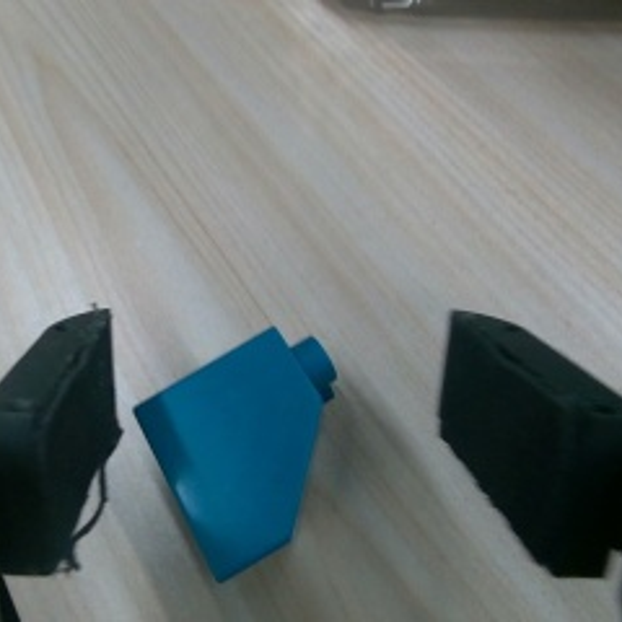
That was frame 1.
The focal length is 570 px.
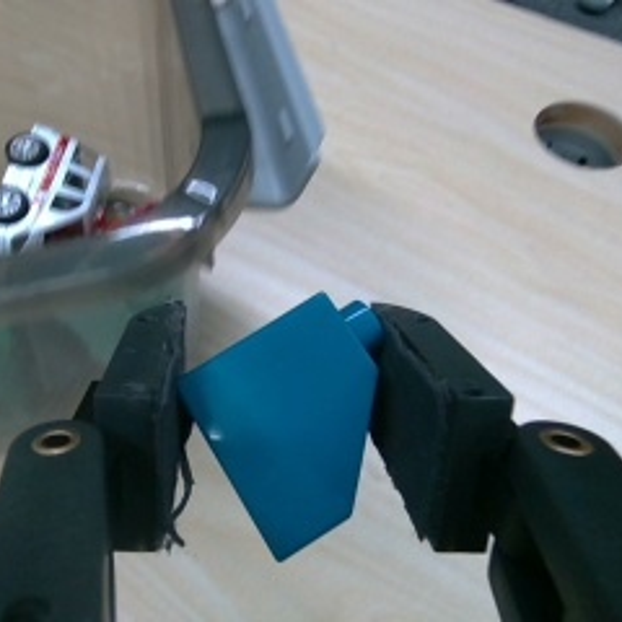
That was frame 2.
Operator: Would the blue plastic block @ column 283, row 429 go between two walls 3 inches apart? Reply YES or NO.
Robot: YES
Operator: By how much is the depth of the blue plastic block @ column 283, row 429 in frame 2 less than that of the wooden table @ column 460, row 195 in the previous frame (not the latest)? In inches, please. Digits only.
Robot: 1.9
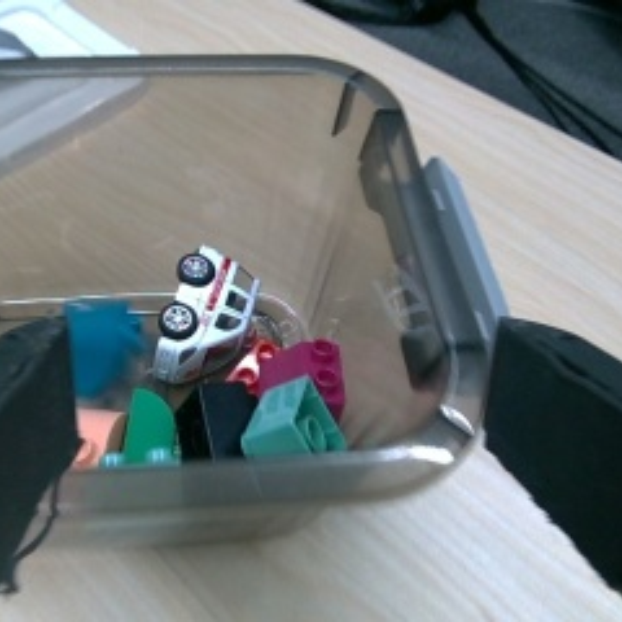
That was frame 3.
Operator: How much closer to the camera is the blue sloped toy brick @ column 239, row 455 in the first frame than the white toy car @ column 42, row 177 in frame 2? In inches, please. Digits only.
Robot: 5.2
